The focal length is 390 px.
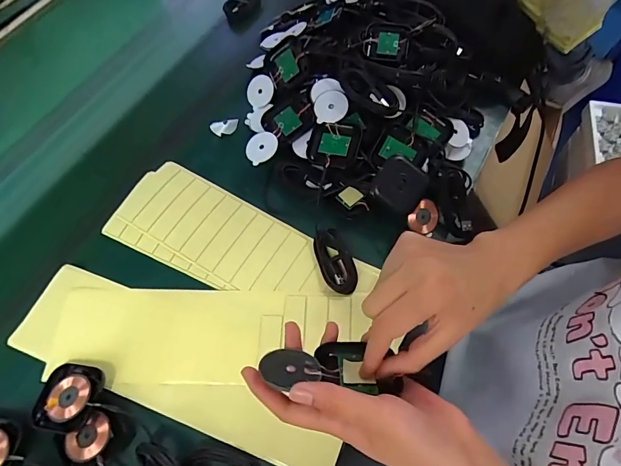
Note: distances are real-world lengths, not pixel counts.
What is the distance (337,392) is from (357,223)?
0.247 meters

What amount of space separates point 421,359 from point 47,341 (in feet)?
1.283

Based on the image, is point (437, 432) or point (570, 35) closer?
point (437, 432)

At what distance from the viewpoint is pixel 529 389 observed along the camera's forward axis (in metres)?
0.348

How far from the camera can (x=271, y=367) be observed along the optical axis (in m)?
0.269

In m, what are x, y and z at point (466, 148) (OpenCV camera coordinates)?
(0.196, -0.106, 0.479)

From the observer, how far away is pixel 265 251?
1.509 ft

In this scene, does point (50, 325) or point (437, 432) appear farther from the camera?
point (50, 325)

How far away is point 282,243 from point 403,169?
0.536ft

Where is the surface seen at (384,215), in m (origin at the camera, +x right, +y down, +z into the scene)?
(0.086, -0.020, 0.448)

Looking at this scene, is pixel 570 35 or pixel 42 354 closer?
pixel 42 354

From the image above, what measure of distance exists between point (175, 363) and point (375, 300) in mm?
260

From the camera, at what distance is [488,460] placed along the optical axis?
233mm

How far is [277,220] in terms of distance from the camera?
47.6cm

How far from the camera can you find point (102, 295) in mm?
455

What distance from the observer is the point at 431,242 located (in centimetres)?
27.6

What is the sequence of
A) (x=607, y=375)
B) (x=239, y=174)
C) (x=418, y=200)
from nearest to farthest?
(x=607, y=375) < (x=418, y=200) < (x=239, y=174)

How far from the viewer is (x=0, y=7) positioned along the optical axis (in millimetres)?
692

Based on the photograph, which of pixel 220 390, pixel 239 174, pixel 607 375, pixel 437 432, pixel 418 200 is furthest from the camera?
pixel 239 174

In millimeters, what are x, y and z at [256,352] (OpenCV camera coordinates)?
(-55, 125, 416)

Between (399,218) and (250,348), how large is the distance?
8.55 inches

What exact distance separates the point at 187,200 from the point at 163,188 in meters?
0.036

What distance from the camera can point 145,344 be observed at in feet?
1.411
